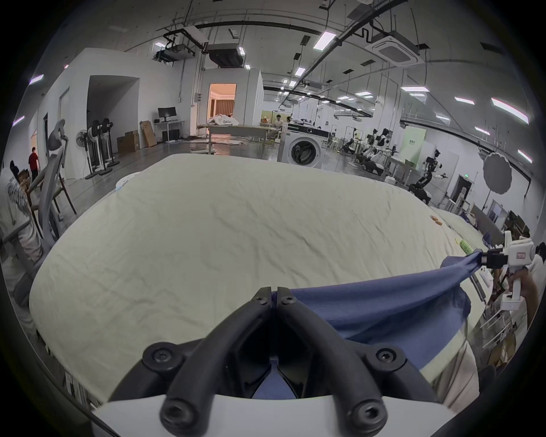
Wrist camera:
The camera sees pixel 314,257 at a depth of 336 millimeters.
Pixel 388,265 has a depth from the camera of 343 millimeters.
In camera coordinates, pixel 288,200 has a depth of 538 millimeters.
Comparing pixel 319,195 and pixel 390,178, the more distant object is pixel 390,178.
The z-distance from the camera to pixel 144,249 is 258 millimeters.
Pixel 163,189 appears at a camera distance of 474 millimeters.
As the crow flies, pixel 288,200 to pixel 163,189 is 441 millimeters.
